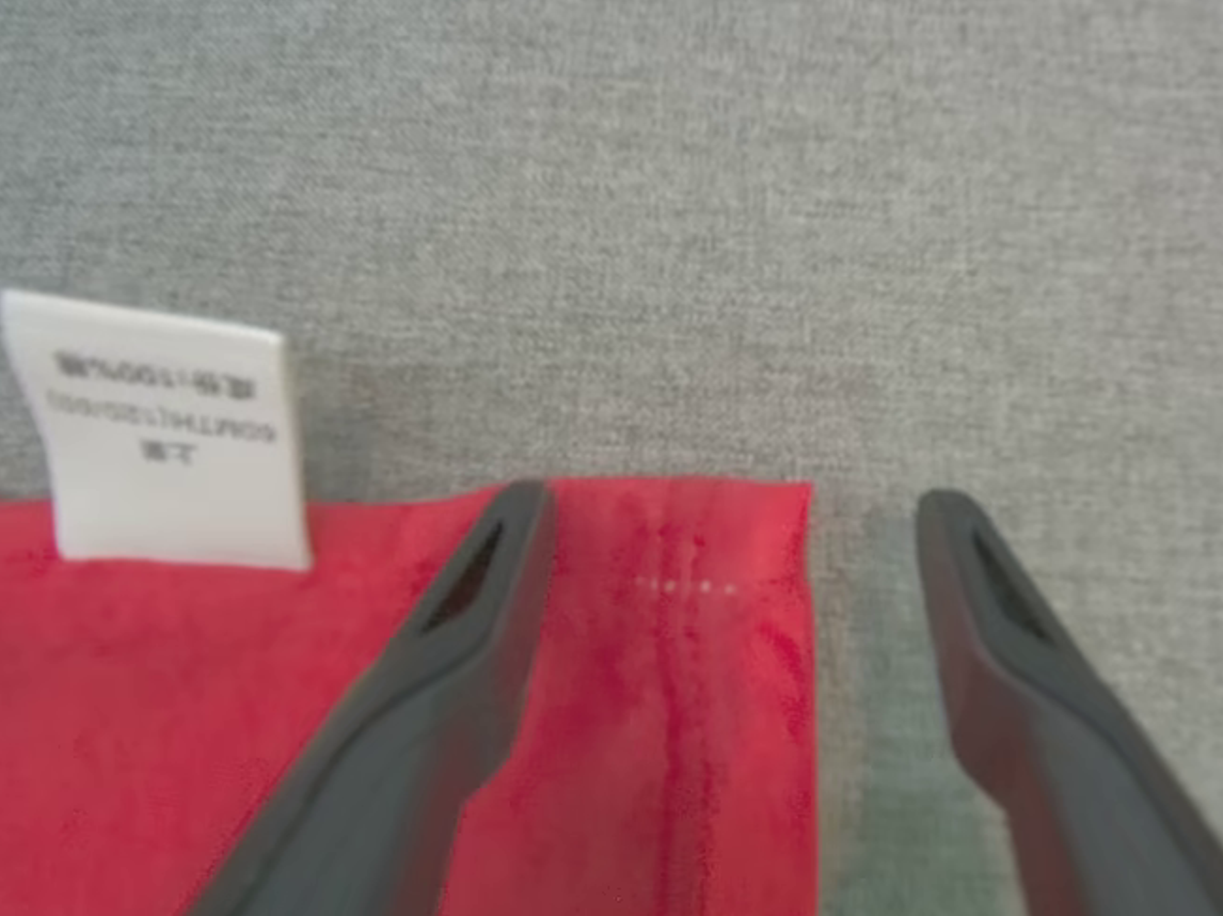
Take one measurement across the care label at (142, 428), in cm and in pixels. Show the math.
Physical size: about 2.5 cm
Edge pixels: (34, 423), (297, 437)
Apparent size = sqrt((297 - 34)^2 + (437 - 423)^2) = 263 px
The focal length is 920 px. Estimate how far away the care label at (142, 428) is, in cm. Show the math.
Depth = focal length * physical size / apparent size = 920 * 2.5 / 263 = 8.7 cm
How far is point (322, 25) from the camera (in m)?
0.14
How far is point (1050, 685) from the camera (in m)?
0.08
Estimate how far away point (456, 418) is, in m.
0.12
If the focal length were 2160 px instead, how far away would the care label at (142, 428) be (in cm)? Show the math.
Depth = focal length * physical size / apparent size = 2160 * 2.5 / 263 = 20.5 cm
